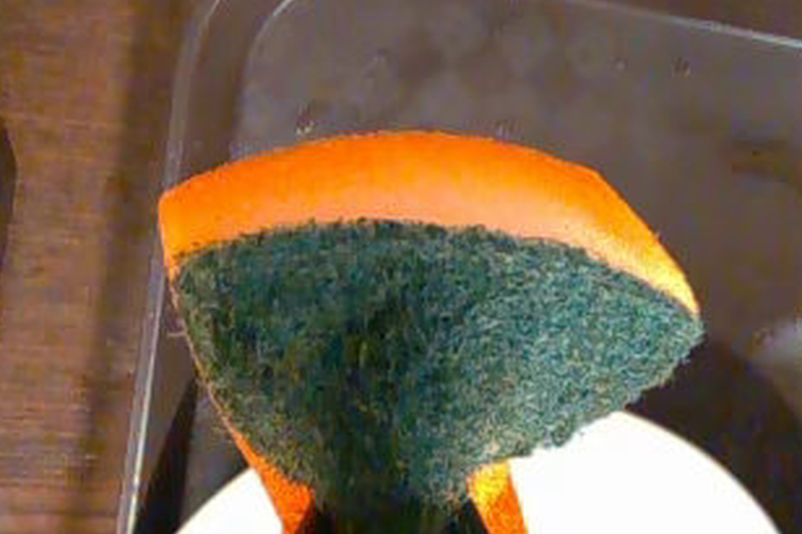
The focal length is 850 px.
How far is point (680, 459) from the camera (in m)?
0.218
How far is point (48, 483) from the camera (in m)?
0.220
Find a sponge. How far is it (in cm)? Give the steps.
Pixel: (436, 295)
Opposite edges: (165, 250), (586, 423)
Span in the image = sqrt((586 - 165)**2 + (423 - 250)**2) = 455 px
Actual span ~ 4.6 cm
Distance = focal length * actual span / span in the image = 850 * 4.6 / 455 = 8.6 cm
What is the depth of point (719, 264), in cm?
22.5
